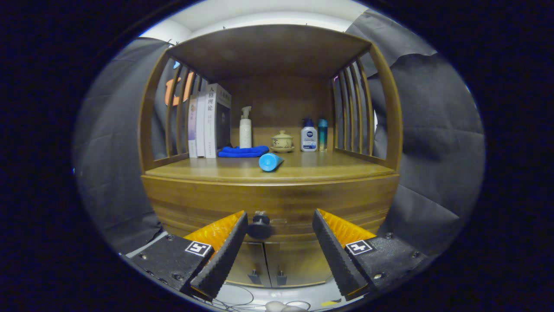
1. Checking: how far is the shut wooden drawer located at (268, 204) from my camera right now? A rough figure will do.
Approximately 8 inches.
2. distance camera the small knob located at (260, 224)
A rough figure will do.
It's about 6 inches away.
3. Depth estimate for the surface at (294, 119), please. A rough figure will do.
Somewhere near 21 inches.
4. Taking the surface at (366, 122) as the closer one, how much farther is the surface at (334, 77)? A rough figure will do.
Around 5 inches deeper.
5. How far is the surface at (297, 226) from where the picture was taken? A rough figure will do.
The surface at (297, 226) sits about 8 inches away.
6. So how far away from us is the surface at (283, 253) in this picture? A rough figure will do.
8 inches.
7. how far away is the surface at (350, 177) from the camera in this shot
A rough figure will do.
Close to 8 inches.
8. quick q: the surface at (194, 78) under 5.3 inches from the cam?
No.
